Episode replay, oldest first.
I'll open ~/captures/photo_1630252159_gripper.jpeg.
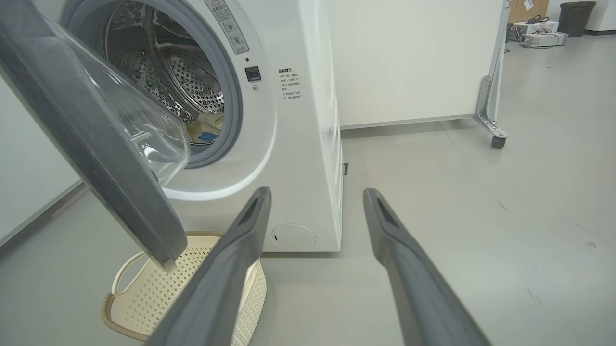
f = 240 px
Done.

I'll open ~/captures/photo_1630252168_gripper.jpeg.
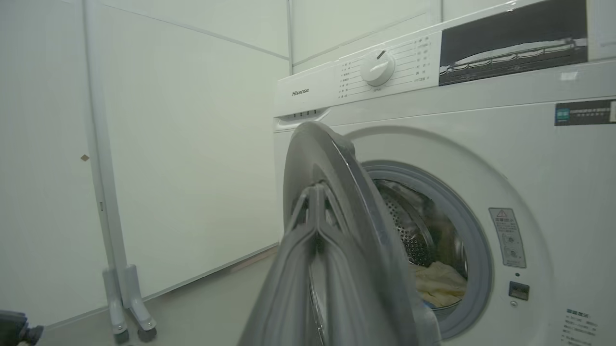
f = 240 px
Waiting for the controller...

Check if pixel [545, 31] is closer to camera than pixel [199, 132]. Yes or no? Yes.
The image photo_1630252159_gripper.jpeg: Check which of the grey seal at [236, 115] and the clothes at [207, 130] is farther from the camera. clothes
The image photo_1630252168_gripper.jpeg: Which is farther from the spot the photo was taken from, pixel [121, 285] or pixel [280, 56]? pixel [280, 56]
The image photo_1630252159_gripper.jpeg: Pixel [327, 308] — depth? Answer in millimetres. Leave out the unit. 479
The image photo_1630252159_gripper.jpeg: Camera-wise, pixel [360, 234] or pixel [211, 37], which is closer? pixel [211, 37]
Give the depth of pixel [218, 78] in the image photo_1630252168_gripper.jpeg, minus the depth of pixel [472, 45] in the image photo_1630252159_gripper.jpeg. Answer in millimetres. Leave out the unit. 203
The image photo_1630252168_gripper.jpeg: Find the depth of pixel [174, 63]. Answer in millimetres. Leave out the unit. 878
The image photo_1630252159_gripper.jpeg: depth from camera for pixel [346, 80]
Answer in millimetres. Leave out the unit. 892
